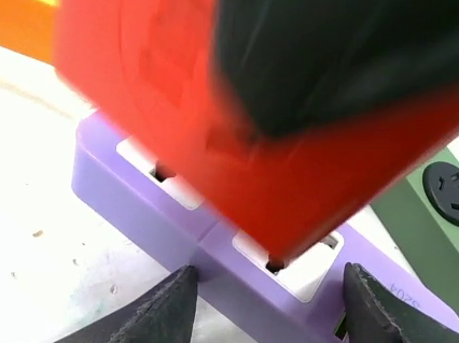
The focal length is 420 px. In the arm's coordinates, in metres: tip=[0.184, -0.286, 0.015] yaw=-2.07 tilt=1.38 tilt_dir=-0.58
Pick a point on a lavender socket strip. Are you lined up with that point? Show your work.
Lavender socket strip: at (177, 236)
Where the gripper would land, going straight down: (270, 275)
Error right in the image ≈ -0.034 m
Error up in the image ≈ 0.006 m
Image right, in the arm's axes = (cos(yaw), sin(yaw)) = (cos(-2.07), sin(-2.07)) = (-0.479, -0.878)
Image up, in the arm's axes = (-sin(yaw), cos(yaw)) = (0.878, -0.479)
Move = error right × image right + error up × image up = -0.034 × (-0.479, -0.878) + 0.006 × (0.878, -0.479) = (0.022, 0.027) m
Goal = tip + move = (0.184, -0.286) + (0.022, 0.027) = (0.206, -0.259) m
Length of the move = √(0.022² + 0.027²) = 0.035 m
Lined up (within 0.02 m)? 0.035 ≥ 0.02, so no
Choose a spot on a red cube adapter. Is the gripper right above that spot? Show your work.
Red cube adapter: at (134, 19)
Where the gripper would land, going straight down: (270, 275)
Error right in the image ≈ -0.053 m
Error up in the image ≈ -0.006 m (measured in the arm's xy plane; from this camera angle, the point appears above the landing spot)
Image right, in the arm's axes = (cos(yaw), sin(yaw)) = (cos(-2.07), sin(-2.07)) = (-0.479, -0.878)
Image up, in the arm's axes = (-sin(yaw), cos(yaw)) = (0.878, -0.479)
Move = error right × image right + error up × image up = -0.053 × (-0.479, -0.878) + (-0.006) × (0.878, -0.479) = (0.020, 0.049) m
Goal = tip + move = (0.184, -0.286) + (0.020, 0.049) = (0.204, -0.237) m
Length of the move = √(0.020² + 0.049²) = 0.053 m
Lined up (within 0.02 m)? 0.053 ≥ 0.02, so no
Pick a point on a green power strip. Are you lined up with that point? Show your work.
Green power strip: at (453, 238)
Where the gripper would land, going straight down: (270, 275)
Error right in the image ≈ 0.088 m
Error up in the image ≈ 0.030 m
Image right, in the arm's axes = (cos(yaw), sin(yaw)) = (cos(-2.07), sin(-2.07)) = (-0.479, -0.878)
Image up, in the arm's axes = (-sin(yaw), cos(yaw)) = (0.878, -0.479)
Move = error right × image right + error up × image up = 0.088 × (-0.479, -0.878) + 0.030 × (0.878, -0.479) = (-0.016, -0.092) m
Goal = tip + move = (0.184, -0.286) + (-0.016, -0.092) = (0.168, -0.378) m
Length of the move = √((-0.016)² + (-0.092)²) = 0.093 m
Lined up (within 0.02 m)? 0.093 ≥ 0.02, so no
